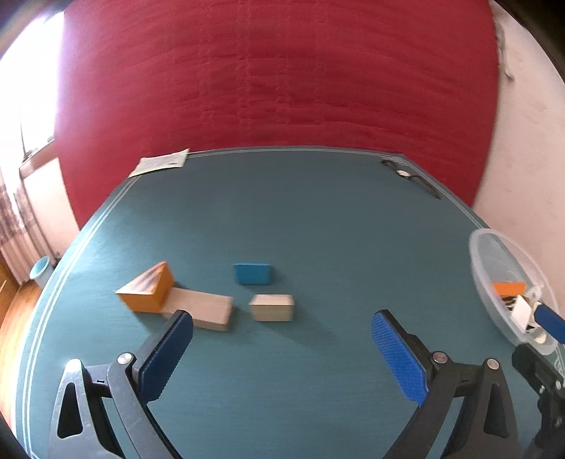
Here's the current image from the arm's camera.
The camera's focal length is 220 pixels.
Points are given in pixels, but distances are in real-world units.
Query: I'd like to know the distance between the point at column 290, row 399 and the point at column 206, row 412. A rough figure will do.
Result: About 6 cm
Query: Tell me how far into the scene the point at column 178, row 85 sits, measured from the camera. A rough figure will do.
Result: About 39 cm
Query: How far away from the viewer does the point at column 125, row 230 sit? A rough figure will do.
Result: About 26 cm
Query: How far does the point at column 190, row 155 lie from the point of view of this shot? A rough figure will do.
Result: About 48 cm
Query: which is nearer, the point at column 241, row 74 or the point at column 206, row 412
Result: The point at column 206, row 412
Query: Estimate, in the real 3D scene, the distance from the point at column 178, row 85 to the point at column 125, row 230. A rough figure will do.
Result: About 42 cm
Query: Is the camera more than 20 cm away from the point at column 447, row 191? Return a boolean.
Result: True
